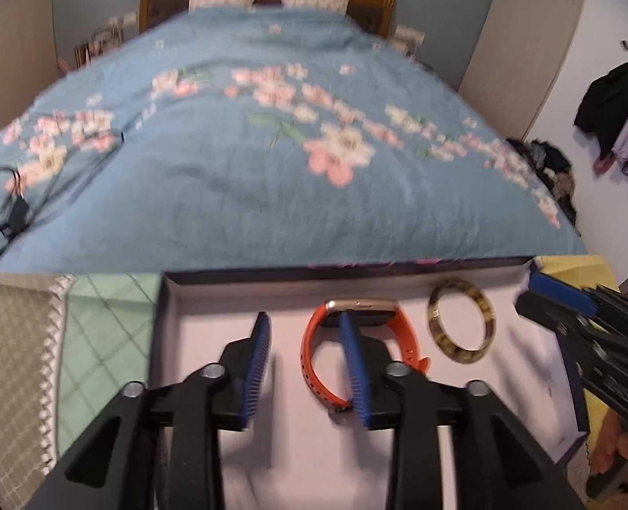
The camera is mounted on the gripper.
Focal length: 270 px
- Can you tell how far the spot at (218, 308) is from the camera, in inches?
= 5.8
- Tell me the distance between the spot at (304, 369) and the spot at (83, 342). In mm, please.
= 135
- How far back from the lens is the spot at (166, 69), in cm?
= 49.3
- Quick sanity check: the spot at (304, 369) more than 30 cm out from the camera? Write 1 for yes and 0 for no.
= 0
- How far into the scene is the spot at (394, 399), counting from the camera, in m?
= 0.067
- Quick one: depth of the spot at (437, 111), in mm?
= 711
